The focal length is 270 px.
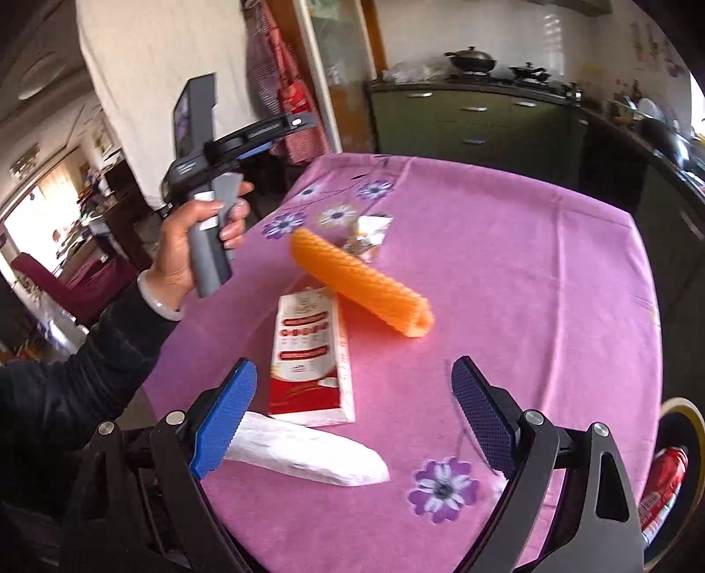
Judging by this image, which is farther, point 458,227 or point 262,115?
point 262,115

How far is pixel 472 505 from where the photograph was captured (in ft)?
0.395

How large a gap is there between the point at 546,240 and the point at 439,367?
22.1 cm

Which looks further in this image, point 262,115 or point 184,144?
point 262,115

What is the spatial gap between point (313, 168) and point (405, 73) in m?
1.559

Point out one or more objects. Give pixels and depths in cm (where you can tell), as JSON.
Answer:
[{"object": "orange foam net", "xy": [359, 282]}, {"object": "red can", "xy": [666, 476]}, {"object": "crumpled wrapper", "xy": [368, 238], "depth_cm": 27.0}, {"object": "white foam sleeve", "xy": [309, 454], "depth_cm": 13.7}, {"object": "desk", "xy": [551, 273], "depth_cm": 23.3}, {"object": "bin", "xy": [679, 419]}]

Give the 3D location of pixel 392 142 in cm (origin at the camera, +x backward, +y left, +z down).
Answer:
(-160.1, -28.6, -98.6)

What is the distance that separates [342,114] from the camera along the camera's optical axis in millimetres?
1202

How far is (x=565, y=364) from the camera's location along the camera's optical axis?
0.547ft

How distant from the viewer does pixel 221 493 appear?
0.150 metres

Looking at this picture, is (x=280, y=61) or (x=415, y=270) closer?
(x=415, y=270)

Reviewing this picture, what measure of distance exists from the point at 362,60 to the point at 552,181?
1.454m

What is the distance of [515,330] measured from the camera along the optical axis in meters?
0.202

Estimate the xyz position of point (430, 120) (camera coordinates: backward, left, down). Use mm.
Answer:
(-1393, -499, -1049)

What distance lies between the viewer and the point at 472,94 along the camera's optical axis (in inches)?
45.57

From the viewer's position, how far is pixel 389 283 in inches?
7.79

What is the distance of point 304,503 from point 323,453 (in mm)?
52

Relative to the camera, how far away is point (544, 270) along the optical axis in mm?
237
